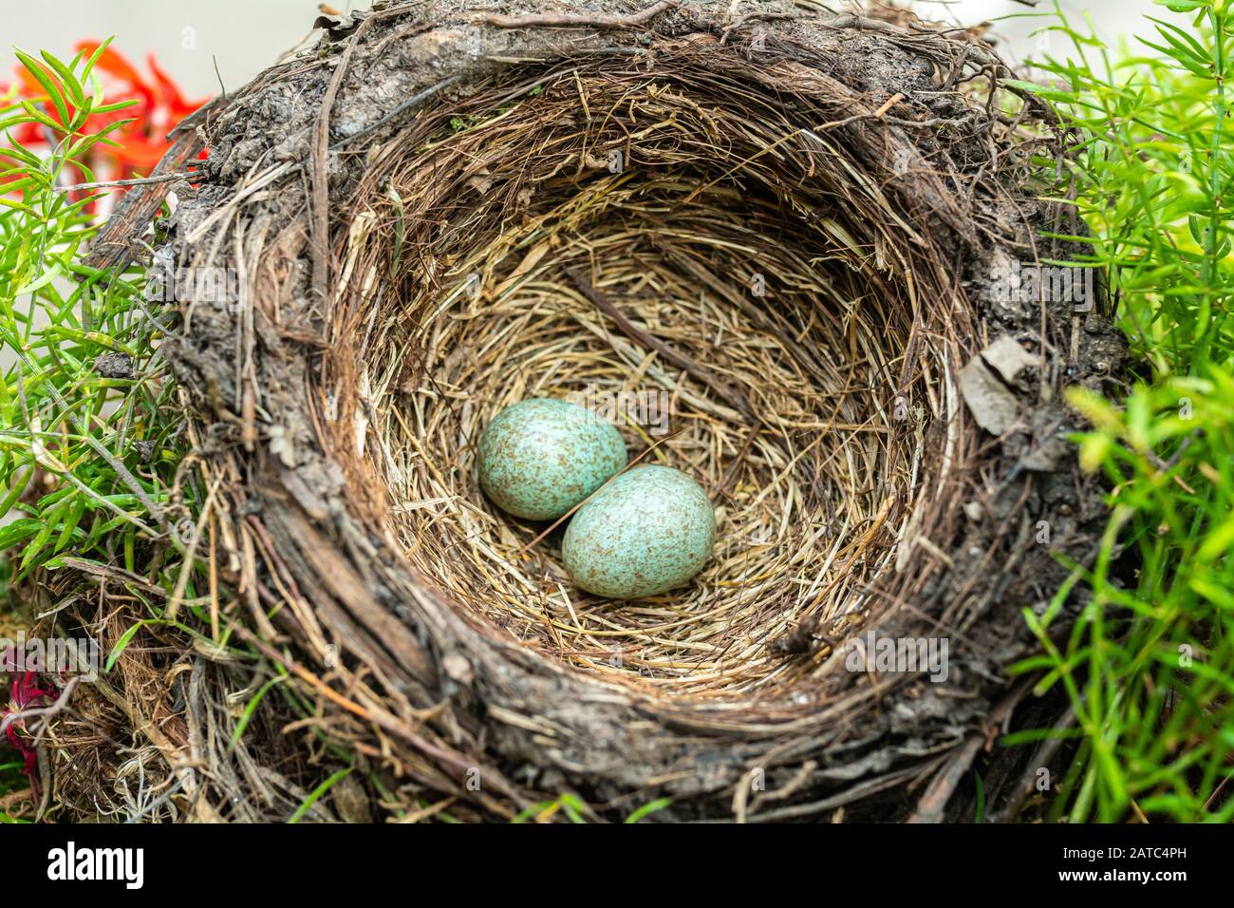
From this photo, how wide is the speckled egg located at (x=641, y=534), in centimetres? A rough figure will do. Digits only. 2
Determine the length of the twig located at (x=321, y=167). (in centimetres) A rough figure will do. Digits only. 4
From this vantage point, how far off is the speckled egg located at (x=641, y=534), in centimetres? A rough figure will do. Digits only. 20
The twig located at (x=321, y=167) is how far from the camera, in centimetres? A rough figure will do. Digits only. 18
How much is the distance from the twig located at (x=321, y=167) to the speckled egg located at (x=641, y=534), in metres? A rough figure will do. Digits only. 0.08
